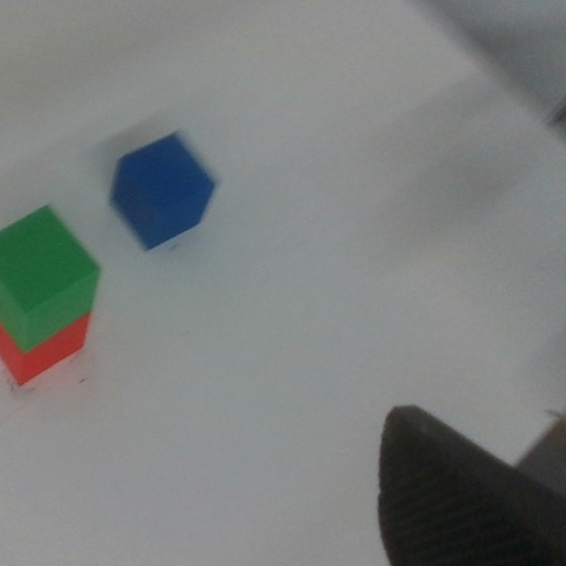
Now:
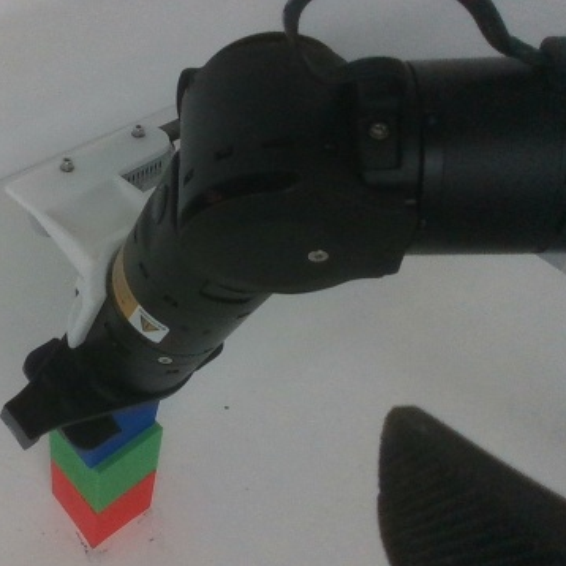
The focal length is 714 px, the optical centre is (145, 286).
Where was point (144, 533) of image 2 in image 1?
[75, 373]
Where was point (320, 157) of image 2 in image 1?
moved
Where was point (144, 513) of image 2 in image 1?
[76, 353]
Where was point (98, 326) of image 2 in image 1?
moved
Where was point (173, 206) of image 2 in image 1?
moved
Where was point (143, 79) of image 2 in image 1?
out of view
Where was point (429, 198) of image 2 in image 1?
moved
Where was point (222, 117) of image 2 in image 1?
moved
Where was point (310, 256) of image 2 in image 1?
moved
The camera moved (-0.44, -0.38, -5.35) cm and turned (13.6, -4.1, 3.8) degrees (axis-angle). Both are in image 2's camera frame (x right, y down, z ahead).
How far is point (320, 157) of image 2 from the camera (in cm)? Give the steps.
Same point in image 1: it moved, so can't triangulate
Depth ≈ 18.7 cm
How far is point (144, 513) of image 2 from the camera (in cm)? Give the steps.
Same point in image 1: (76, 353)
Lens distortion: small
Without the rotation = (76, 353) rotated by (-13.6, 4.1, -3.8) degrees = (136, 534)
Shift in y = 534 − 513 = 21 px
Pixels from centre = 534 − 286 = 248 px
Depth = (focal length × move down − pixels from centre × move ahead) / shift = (714 × (-0.38) − 248 × (-5.35)) / 21 = (-271.32 − (-1326.8)) / 21 = 1055.48 / 21 = 50.3 cm
